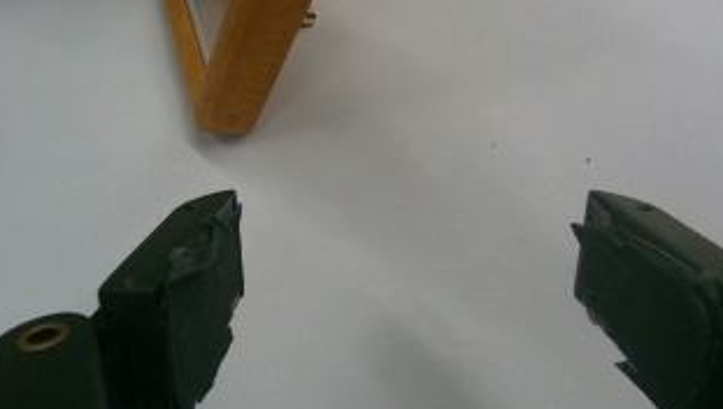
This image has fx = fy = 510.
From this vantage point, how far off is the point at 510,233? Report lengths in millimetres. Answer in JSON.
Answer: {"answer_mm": 174}
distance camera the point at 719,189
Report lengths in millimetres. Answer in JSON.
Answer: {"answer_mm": 189}
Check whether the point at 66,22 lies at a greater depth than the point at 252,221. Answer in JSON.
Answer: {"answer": true}
